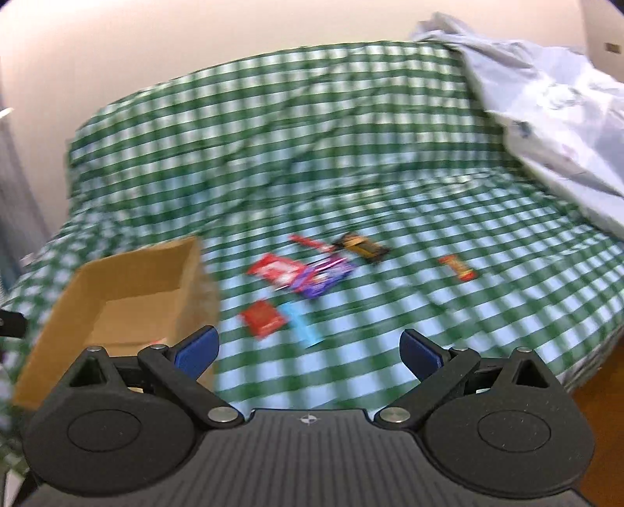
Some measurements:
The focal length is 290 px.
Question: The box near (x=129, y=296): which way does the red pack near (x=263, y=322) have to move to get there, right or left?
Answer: Left

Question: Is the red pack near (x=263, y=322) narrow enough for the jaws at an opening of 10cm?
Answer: Yep

